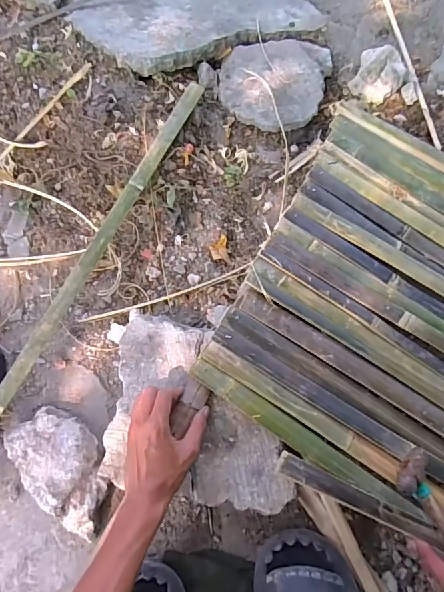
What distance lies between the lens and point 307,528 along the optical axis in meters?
0.596

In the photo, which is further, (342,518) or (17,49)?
(17,49)

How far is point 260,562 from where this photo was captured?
0.574 meters

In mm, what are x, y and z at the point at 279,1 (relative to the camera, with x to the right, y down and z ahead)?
(120, -623, 873)

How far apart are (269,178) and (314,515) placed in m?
0.539

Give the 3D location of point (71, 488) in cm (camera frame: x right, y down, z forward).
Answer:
(-20.8, 26.6, 57.2)

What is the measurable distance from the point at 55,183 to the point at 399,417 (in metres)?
0.662

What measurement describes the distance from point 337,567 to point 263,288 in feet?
1.272

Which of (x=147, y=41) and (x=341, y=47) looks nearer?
(x=147, y=41)

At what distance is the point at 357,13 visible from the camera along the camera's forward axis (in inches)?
34.82

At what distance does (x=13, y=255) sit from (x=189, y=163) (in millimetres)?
342

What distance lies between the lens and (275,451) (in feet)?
1.861

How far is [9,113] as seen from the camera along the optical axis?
28.91 inches

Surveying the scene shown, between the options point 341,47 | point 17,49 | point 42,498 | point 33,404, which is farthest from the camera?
point 341,47

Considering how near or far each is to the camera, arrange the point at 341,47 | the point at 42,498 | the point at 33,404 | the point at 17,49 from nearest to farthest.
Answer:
the point at 42,498
the point at 33,404
the point at 17,49
the point at 341,47

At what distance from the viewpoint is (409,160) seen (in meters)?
0.717

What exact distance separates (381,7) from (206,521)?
106.3 centimetres

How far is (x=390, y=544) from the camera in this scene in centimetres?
59.7

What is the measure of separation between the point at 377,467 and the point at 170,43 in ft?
2.569

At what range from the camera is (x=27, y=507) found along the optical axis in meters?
0.612

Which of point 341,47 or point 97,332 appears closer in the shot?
point 97,332

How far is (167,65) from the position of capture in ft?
2.461

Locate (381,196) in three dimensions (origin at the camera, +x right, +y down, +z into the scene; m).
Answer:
(0.266, -0.167, 0.692)
